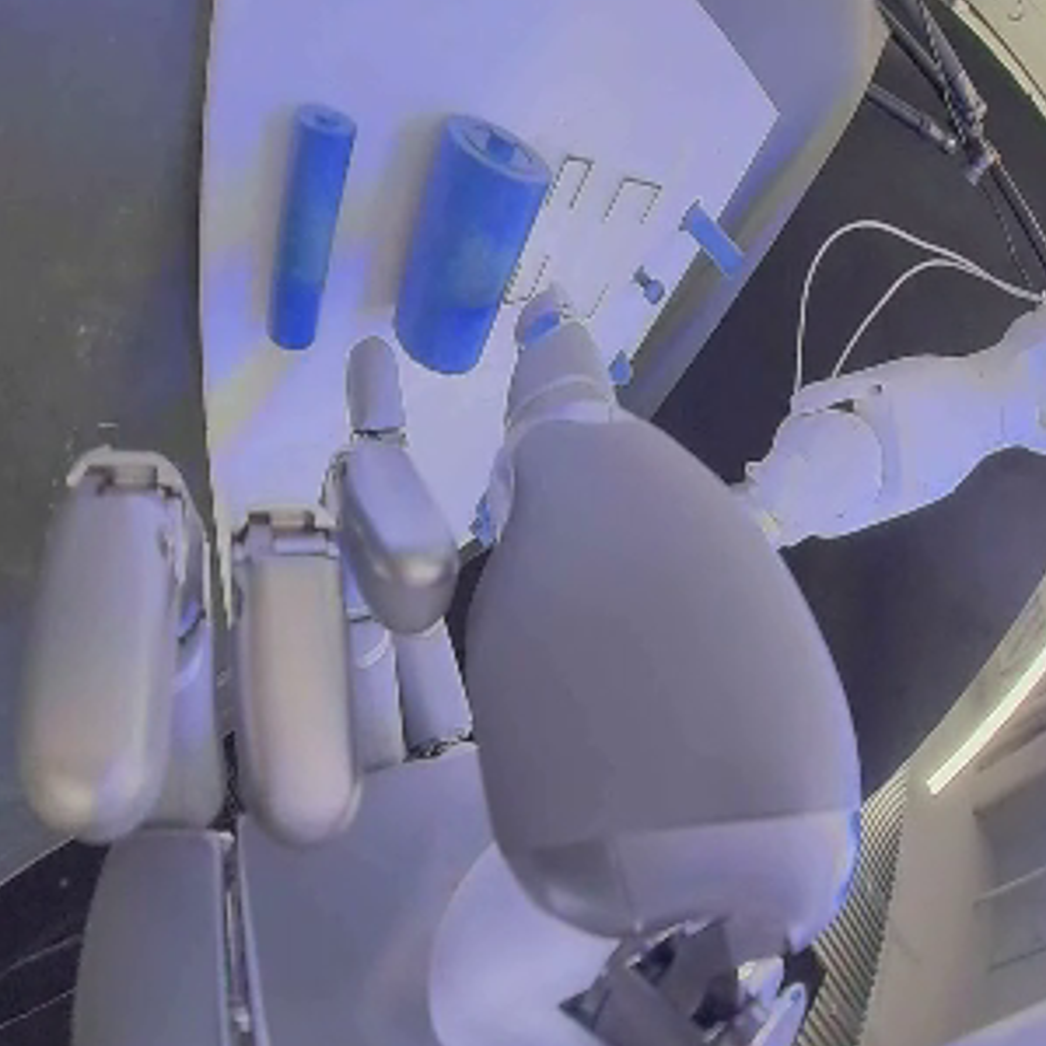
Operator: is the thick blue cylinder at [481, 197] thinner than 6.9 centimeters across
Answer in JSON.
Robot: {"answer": true}
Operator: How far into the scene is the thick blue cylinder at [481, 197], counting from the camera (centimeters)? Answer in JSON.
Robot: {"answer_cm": 11.5}
